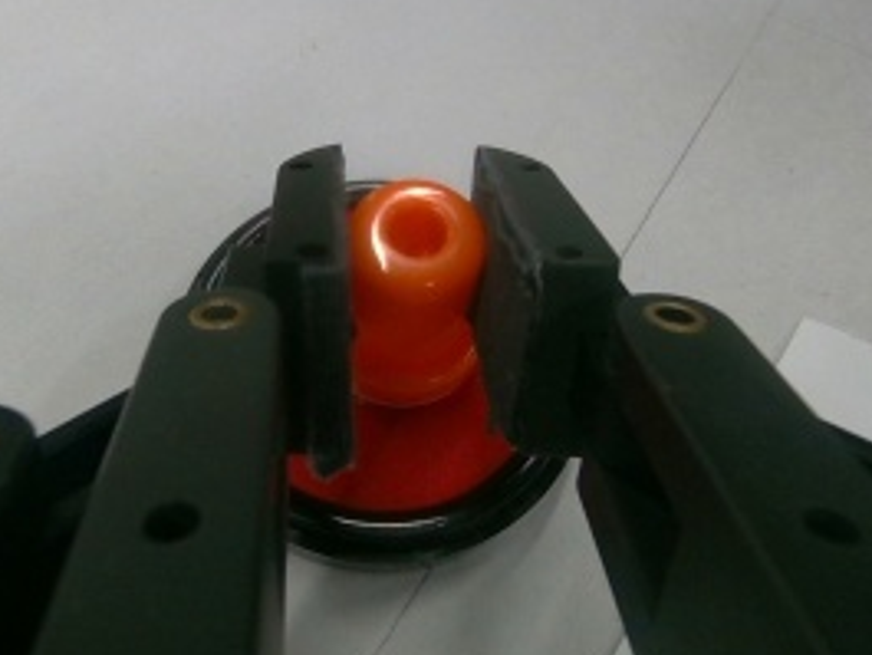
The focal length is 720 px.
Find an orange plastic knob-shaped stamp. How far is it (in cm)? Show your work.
Position in the image: (412, 222)
Endpoints: (416, 182), (416, 403)
Span in the image = 403 − 182 = 221 px
True span ≈ 3.1 cm
Depth = focal length × true span ÷ span in the image = 720 × 3.1 ÷ 221 = 10.1 cm
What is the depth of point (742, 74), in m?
0.171
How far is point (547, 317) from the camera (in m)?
0.076
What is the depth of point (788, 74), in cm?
17.2
